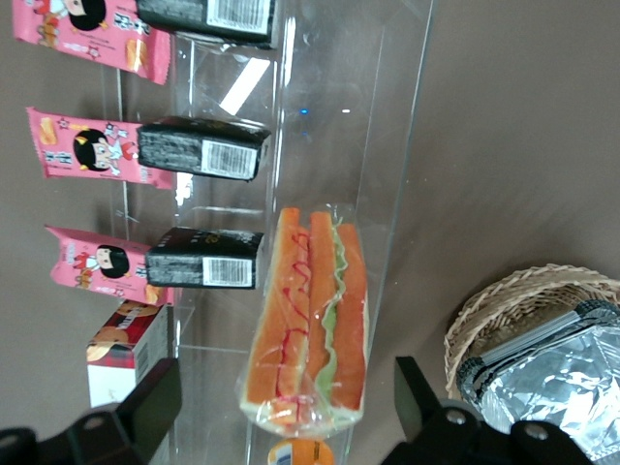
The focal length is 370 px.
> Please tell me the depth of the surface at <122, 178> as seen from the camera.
Approx. 30.4 centimetres
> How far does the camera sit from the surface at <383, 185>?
Approx. 36.8 centimetres
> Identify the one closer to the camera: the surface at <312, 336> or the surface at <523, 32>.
The surface at <312, 336>
